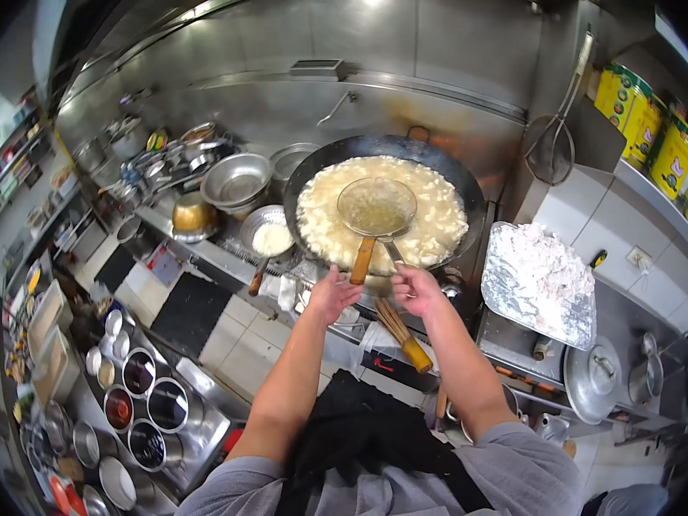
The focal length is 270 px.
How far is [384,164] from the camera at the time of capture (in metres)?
1.021

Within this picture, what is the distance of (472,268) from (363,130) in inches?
36.23

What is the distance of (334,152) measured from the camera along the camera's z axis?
1.025m

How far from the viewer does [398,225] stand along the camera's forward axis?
2.760 ft

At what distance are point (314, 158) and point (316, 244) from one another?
40.8 cm

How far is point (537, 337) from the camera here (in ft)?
2.236

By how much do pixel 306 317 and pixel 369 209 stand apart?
0.503m

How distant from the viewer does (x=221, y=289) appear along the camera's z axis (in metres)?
1.846

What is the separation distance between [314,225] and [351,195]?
0.186 metres

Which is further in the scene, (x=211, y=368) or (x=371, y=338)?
(x=211, y=368)

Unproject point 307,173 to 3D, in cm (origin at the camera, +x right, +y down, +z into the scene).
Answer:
(-14.1, -32.4, 97.5)

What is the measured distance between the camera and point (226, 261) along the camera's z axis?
1.025 metres

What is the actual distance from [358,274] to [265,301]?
2.524 ft

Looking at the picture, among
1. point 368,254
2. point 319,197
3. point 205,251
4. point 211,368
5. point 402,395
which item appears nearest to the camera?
point 368,254

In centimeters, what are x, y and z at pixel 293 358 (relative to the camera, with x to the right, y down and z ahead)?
(-8.4, 16.9, 41.5)

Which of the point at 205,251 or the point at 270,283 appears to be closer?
the point at 270,283

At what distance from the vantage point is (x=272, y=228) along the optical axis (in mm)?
1086

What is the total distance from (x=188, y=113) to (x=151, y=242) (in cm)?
129.3

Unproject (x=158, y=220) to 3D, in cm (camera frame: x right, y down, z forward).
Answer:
(-111.5, -22.9, 129.0)

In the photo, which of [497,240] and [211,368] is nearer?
[497,240]

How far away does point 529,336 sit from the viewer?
695mm

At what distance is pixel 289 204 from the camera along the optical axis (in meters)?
0.869

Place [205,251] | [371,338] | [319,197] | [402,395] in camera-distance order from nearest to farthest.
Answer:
[371,338] < [319,197] < [205,251] < [402,395]
